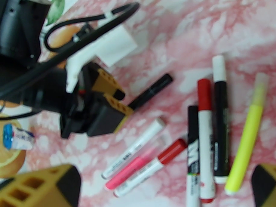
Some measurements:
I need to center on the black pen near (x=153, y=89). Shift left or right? Left
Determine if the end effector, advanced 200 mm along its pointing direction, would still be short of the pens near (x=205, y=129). No
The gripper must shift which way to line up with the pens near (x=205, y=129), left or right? Right
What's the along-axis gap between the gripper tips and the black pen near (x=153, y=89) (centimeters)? Approximately 18.3 cm
